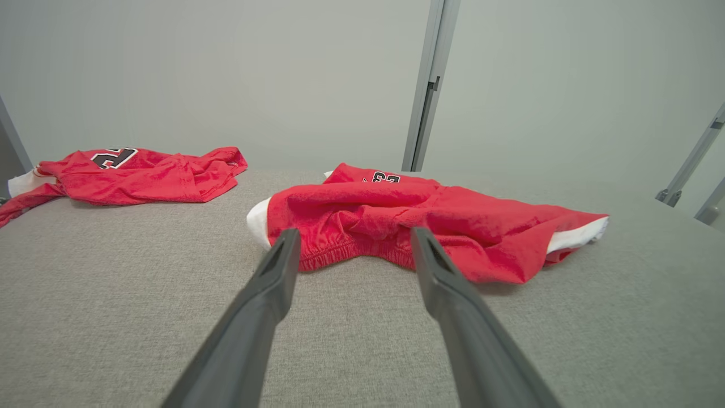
Report the depth value at the spot at pixel column 73, row 189.
A. 167mm B. 319mm C. 608mm
B
Report the depth value at the spot at pixel column 164, row 150.
A. 357mm B. 676mm
B
Report the depth value at the spot at pixel column 586, row 156.
A. 843mm B. 388mm
A
Report the depth value at the spot at pixel column 101, row 392.
A. 302mm B. 78mm C. 594mm D. 154mm
D
Report the depth value at the spot at pixel column 598, row 145.
A. 514mm B. 826mm
B
Report the depth value at the spot at pixel column 278, row 182.
A. 407mm B. 223mm
A
Could you tell me how far apart the spot at pixel column 73, row 189 and the spot at pixel column 586, row 156 really are?
A. 2307mm B. 4553mm C. 1169mm
C
